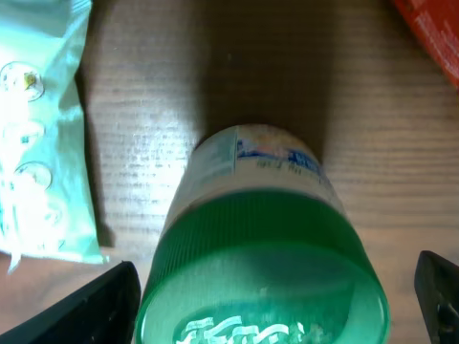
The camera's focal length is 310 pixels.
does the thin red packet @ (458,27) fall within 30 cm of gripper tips yep
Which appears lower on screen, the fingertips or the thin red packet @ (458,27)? the fingertips
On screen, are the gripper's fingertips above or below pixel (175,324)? above
